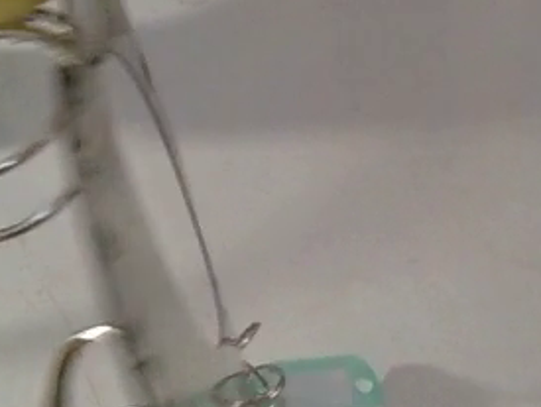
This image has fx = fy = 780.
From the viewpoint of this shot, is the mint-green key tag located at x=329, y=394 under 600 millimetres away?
Yes
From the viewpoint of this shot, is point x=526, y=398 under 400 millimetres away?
Yes
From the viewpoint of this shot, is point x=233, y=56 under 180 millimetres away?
No
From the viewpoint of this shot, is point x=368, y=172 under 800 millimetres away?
Yes
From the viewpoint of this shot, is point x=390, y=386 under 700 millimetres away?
Yes
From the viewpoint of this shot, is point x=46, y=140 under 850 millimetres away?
Yes
